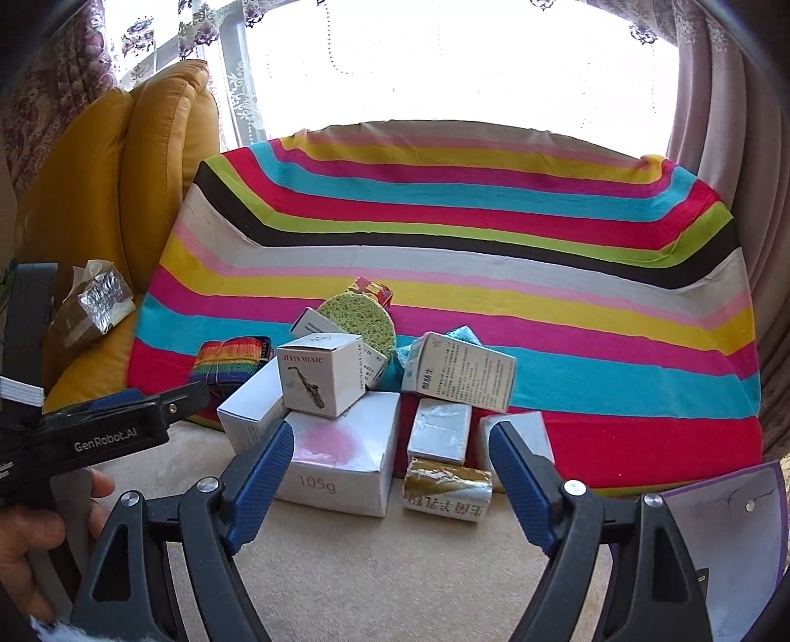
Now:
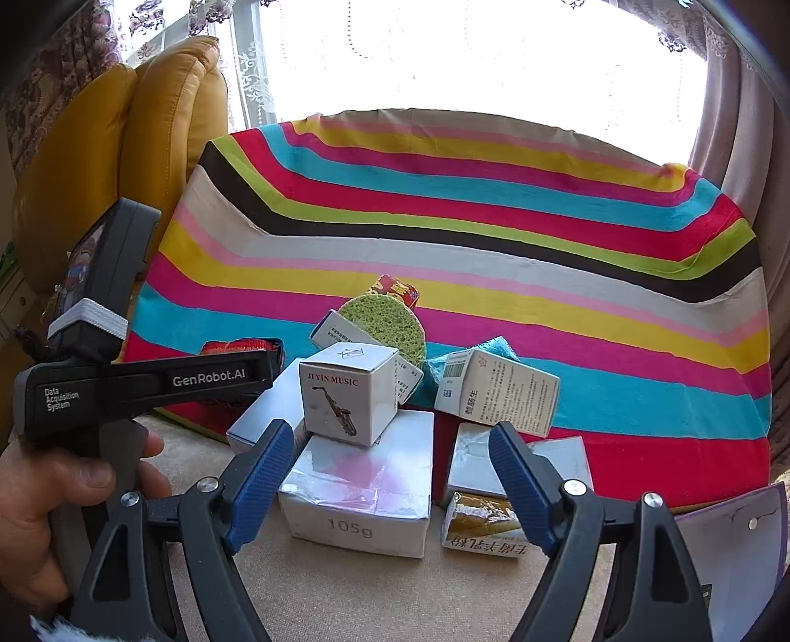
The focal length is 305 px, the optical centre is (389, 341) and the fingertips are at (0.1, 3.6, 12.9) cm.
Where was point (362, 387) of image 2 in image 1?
[326, 363]
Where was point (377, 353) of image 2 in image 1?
[342, 338]
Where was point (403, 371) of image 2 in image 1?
[368, 357]
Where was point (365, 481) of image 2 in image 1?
[331, 445]
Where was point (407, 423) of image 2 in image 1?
[374, 401]
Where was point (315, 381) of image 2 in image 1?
[290, 362]
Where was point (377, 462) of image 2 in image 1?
[342, 430]
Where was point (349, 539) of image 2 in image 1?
[317, 496]
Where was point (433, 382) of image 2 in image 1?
[401, 367]
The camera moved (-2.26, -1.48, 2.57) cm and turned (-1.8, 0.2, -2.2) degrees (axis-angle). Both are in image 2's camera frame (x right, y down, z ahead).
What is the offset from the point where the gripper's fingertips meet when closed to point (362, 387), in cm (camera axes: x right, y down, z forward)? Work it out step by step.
Same point in image 1: (326, 363)
Lens distortion: small
Without the rotation = (326, 363) rotated by (1.8, -0.2, 2.2) degrees = (324, 351)
Parallax in x = 324 − 362 = -38 px
Pixels from centre = 324 − 389 = -65 px
Depth = (focal length × move right − pixels from centre × move ahead) / parallax = (305 × (-2.26) − (-65) × 2.57) / (-38) = (-689.3 − (-167.05)) / (-38) = -522.25 / (-38) = 13.7 cm
Right of the camera = (x − centre x) × depth / focal length = (362 − 389) × 13.7 / 305 = -1.2 cm
Down from the camera = (y − centre y) × depth / focal length = (387 − 341) × 13.7 / 305 = 2.1 cm
From the fingertips = (right, down, depth) − fingertips = (-1.2, 2.1, 13.7) − (0.1, 3.6, 12.9) = (-1.3, -1.5, 0.8) cm
Between the fingers? maybe
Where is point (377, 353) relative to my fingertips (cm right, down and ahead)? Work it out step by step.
Same point in image 1: (342, 338)
Lens distortion: small
Without the rotation = (342, 338) rotated by (1.8, -0.2, 2.2) degrees = (341, 327)
Parallax in x = 341 − 377 = -36 px
Pixels from centre = 341 − 389 = -48 px
Depth = (focal length × move right − pixels from centre × move ahead) / parallax = (305 × (-2.26) − (-48) × 2.57) / (-36) = (-689.3 − (-123.36)) / (-36) = -565.94 / (-36) = 15.7 cm
Right of the camera = (x − centre x) × depth / focal length = (377 − 389) × 15.7 / 305 = -0.6 cm
Down from the camera = (y − centre y) × depth / focal length = (353 − 341) × 15.7 / 305 = 0.6 cm
From the fingertips = (right, down, depth) − fingertips = (-0.6, 0.6, 15.7) − (0.1, 3.6, 12.9) = (-0.7, -3.0, 2.8) cm
Between the fingers? no
